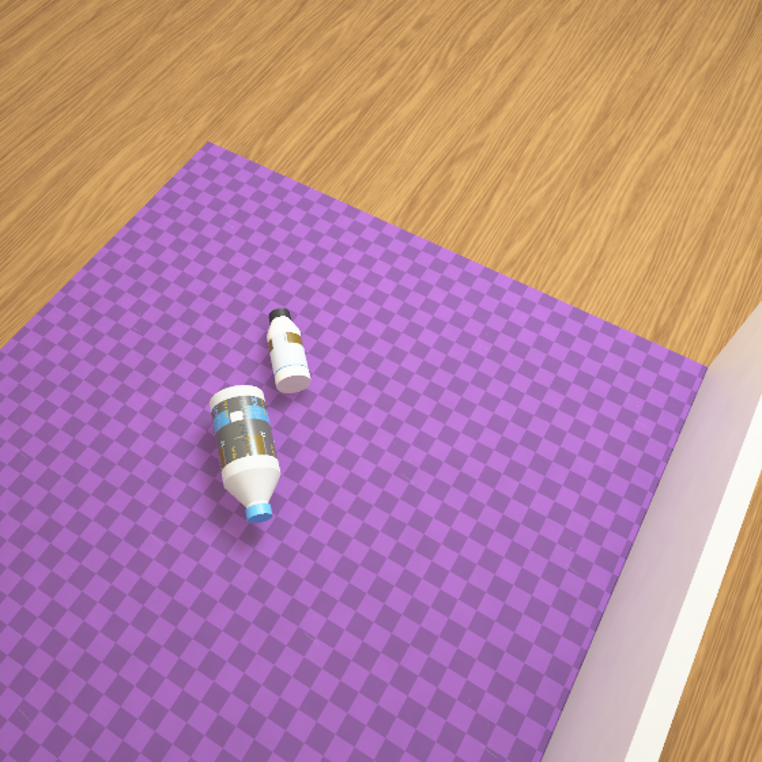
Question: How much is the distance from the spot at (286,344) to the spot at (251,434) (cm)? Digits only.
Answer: 14.6

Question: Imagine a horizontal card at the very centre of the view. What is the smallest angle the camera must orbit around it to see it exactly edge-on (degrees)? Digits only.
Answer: 61

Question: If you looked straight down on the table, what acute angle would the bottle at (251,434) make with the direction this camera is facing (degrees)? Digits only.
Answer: 15

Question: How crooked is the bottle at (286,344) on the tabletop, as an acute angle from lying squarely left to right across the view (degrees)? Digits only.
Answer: 76

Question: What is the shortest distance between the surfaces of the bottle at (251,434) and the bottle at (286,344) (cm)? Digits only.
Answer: 2.2

